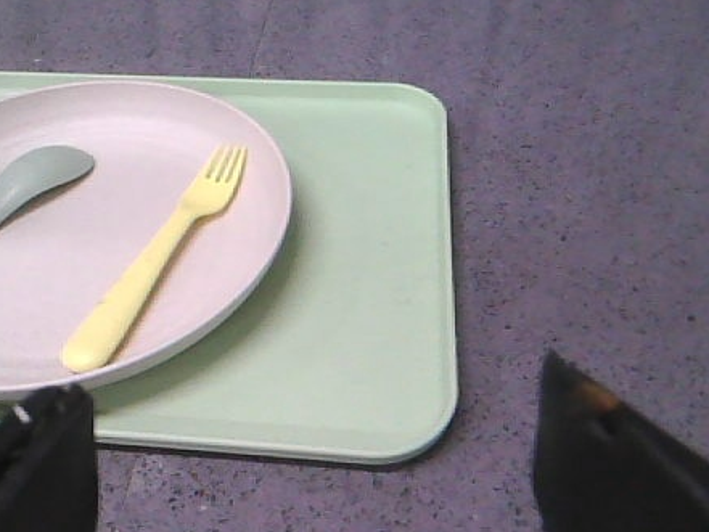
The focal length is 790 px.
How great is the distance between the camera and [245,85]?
497mm

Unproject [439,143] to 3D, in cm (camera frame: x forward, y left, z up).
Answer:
(45.6, -4.9, 7.0)

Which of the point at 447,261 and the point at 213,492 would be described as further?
the point at 447,261

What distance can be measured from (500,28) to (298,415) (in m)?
0.355

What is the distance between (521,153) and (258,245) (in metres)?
0.170

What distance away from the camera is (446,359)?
346 mm

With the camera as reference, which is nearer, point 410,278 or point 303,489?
point 303,489

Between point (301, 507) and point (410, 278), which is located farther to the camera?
point (410, 278)

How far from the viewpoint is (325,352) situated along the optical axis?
35.5 centimetres

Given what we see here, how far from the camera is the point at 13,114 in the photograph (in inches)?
17.74

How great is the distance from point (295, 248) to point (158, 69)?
20.5cm

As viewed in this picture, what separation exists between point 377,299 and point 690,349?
137 millimetres

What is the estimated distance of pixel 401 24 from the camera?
1.879 feet

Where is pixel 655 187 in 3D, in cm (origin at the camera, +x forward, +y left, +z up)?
(44.2, -16.2, 4.3)

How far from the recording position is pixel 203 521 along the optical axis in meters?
0.300

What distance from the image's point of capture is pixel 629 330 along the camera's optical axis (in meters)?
0.370

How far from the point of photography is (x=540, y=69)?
0.527m

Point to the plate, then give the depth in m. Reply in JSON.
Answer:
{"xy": [26, 302], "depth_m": 0.371}
